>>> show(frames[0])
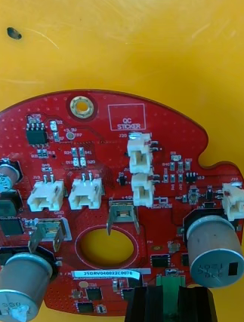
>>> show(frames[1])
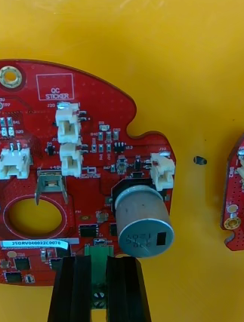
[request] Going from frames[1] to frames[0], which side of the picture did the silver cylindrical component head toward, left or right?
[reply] right
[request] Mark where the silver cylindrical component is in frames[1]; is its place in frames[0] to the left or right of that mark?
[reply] right
